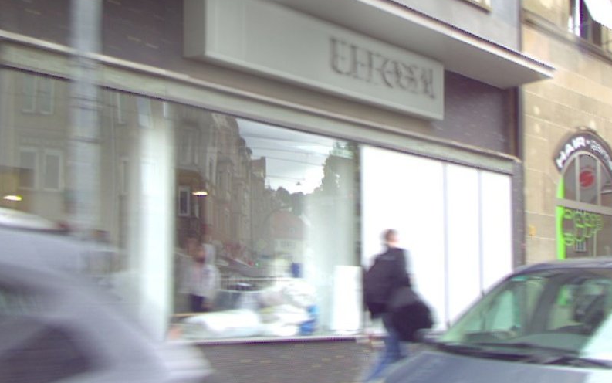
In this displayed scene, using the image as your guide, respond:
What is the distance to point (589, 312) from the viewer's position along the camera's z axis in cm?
572

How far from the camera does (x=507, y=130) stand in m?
12.8

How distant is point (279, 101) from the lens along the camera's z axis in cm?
880

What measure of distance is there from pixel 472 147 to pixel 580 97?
3.81m

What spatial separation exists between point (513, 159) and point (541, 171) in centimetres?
92

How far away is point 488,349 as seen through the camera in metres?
4.54

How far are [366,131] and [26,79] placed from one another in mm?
4186

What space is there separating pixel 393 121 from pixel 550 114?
13.3ft

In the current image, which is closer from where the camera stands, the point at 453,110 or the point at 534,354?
the point at 534,354

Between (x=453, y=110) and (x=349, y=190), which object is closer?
(x=349, y=190)

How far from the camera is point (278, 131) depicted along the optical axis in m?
10.2

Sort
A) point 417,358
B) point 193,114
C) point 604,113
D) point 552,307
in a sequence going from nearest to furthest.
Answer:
point 417,358 → point 552,307 → point 193,114 → point 604,113

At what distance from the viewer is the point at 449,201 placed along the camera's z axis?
11069mm

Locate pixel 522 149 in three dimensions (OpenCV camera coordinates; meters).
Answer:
(3.43, -0.62, 12.74)

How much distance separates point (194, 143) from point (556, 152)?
20.5 ft

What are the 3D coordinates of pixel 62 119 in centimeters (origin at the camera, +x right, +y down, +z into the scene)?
(-296, -85, 917)

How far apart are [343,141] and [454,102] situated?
2.59 meters

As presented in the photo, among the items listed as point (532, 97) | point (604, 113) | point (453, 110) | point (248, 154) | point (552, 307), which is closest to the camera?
point (552, 307)

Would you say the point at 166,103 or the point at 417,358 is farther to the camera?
the point at 166,103

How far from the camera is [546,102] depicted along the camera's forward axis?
13.3m

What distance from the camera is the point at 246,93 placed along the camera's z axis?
8471mm

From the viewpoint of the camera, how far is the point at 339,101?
9.91 metres

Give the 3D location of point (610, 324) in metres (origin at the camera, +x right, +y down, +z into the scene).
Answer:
(2.16, 0.93, 5.64)
